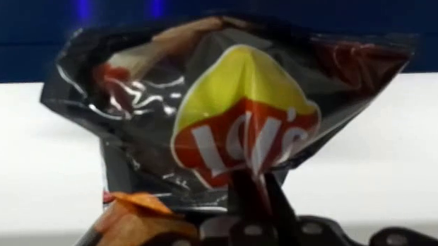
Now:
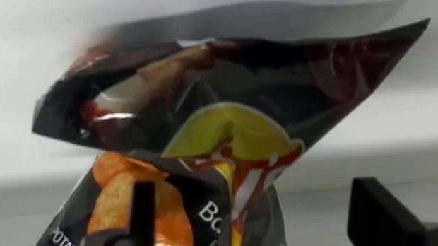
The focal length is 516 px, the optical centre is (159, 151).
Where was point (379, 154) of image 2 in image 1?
hidden
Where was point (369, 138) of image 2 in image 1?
hidden
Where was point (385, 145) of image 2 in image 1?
hidden
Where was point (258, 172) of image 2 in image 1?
moved
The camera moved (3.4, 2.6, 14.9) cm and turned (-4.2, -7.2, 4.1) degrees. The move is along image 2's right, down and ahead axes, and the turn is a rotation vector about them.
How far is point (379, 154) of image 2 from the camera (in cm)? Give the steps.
Same point in image 1: hidden, so can't triangulate
Depth: about 29.4 cm
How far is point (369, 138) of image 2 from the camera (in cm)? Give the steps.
Same point in image 1: hidden, so can't triangulate
Depth: about 27.3 cm
